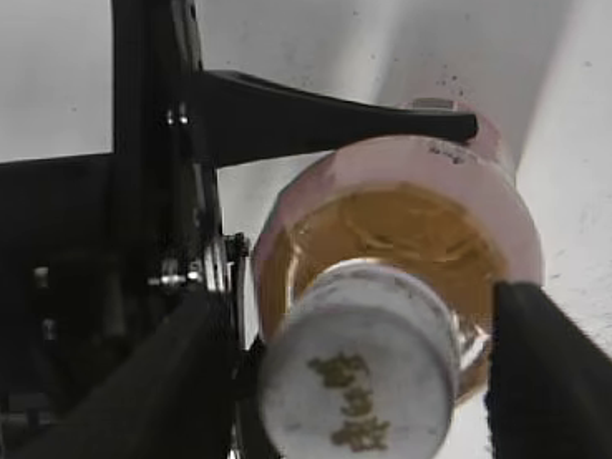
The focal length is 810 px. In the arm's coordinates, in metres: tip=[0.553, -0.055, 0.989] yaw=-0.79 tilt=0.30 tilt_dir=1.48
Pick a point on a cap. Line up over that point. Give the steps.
Cap: at (359, 383)
Spot straight below the gripper: (363, 346)
Offset right in the image ≈ 0.001 m
Offset up in the image ≈ -0.003 m
Image right, in the arm's axes = (cos(yaw), sin(yaw)) = (cos(-0.79), sin(-0.79)) = (0.704, -0.710)
Image up, in the arm's axes = (-sin(yaw), cos(yaw)) = (0.710, 0.704)
Move = offset right * image right + offset up * image up = 0.001 * (0.704, -0.710) + (-0.003) * (0.710, 0.704) = (-0.001, -0.003) m
New position = tip + move = (0.553, -0.055) + (-0.001, -0.003) = (0.552, -0.058) m
Length of the move = sqrt((-0.001)^2 + (-0.003)^2) = 0.003 m
Already lined up (within 0.02 m)? 0.003 < 0.02, so yes
